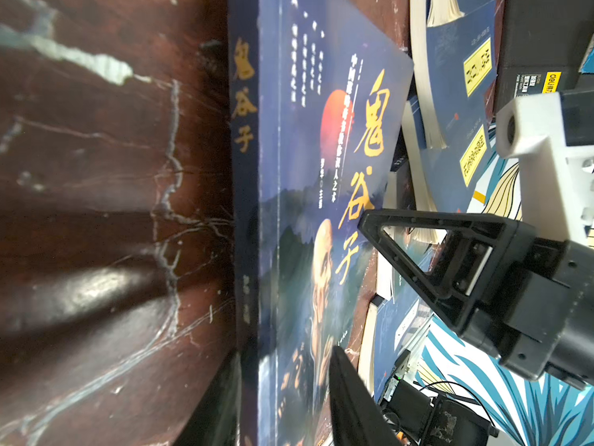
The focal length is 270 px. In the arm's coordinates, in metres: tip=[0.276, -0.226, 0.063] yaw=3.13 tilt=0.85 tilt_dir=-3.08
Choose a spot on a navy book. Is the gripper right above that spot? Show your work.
Navy book: pixel (319, 72)
Where the gripper would land: (265, 339)
Error right in the picture ~ 0.045 m
Error up in the picture ~ 0.087 m
Picture right, in the arm's axes = (cos(yaw), sin(yaw)) = (cos(3.13), sin(3.13)) = (-1.000, 0.012)
Picture up, in the arm's axes = (-sin(yaw), cos(yaw)) = (-0.012, -1.000)
Move = error right * picture right + error up * picture up = 0.045 * (-1.000, 0.012) + 0.087 * (-0.012, -1.000) = (-0.046, -0.086) m
Goal = tip + move = (0.276, -0.226) + (-0.046, -0.086) = (0.230, -0.312) m
Length of the move = sqrt((-0.046)**2 + (-0.086)**2) = 0.098 m
Lined up (within 0.02 m)? 0.098 >= 0.02, so no
